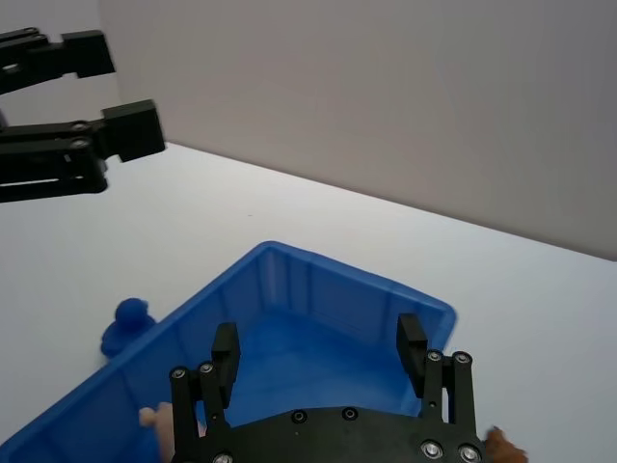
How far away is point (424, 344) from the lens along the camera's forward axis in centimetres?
15.8

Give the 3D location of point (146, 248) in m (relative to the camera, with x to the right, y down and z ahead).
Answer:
(-0.202, 0.021, 0.476)

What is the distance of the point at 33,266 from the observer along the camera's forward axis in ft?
1.479

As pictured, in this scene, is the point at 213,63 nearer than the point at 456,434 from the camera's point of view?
No

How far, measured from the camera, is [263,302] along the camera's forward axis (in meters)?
0.366

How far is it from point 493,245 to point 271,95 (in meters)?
0.386

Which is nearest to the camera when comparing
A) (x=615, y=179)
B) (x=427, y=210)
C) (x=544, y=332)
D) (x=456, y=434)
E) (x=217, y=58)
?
(x=456, y=434)

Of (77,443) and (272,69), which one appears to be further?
(272,69)

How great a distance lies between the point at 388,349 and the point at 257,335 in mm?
117

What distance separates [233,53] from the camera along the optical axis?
58.9cm

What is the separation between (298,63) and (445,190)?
274 mm

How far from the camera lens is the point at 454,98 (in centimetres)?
45.3

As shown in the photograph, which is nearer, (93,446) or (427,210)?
(93,446)

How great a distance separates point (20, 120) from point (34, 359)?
51.3cm

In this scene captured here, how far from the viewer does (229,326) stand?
16.8 cm

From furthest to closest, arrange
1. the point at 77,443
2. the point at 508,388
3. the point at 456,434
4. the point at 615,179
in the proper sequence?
the point at 615,179, the point at 508,388, the point at 77,443, the point at 456,434

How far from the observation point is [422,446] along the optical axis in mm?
102

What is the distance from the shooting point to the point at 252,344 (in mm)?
336

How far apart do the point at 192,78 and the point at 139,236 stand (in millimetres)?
320

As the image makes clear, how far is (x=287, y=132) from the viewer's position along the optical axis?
0.610 metres

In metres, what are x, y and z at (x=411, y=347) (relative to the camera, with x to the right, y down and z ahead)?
(0.043, 0.048, 0.158)

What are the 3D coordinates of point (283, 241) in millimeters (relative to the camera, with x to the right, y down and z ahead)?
(-29, 12, 479)

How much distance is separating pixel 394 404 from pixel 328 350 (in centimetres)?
7.0
